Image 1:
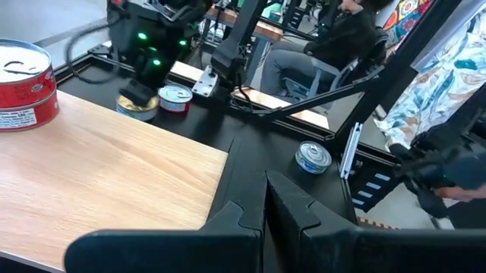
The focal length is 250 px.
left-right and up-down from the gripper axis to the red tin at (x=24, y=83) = Left 23.3 centimeters, up 2.4 centimeters
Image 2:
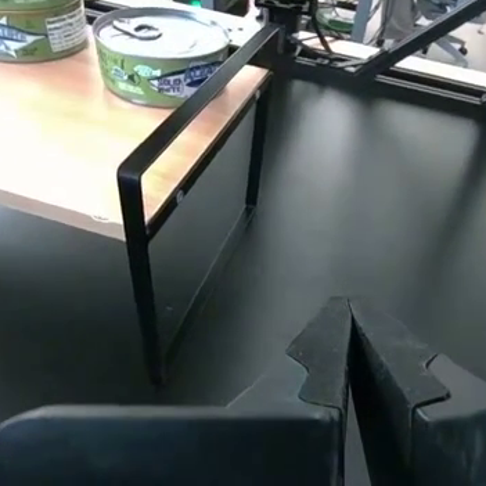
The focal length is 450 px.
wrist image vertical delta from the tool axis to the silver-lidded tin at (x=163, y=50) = Up 7.2 centimeters
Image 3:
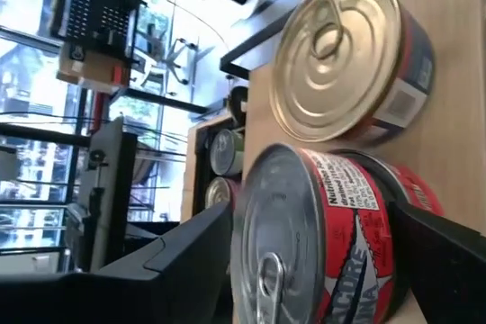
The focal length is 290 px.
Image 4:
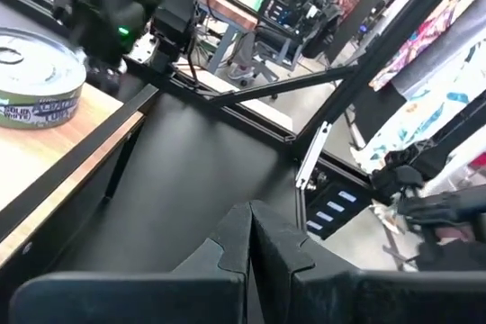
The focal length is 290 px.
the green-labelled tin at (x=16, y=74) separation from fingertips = 20.3 centimeters
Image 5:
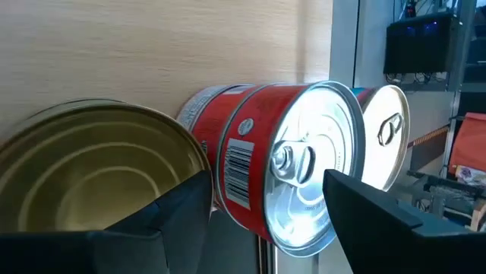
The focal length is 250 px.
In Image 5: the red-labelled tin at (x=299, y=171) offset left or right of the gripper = Right 1.3 centimeters
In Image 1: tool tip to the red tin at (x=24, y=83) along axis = 15.3 centimeters
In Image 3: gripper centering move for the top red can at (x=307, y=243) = Left 0.4 centimeters, down 0.2 centimeters
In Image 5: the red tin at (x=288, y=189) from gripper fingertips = 1.0 centimeters
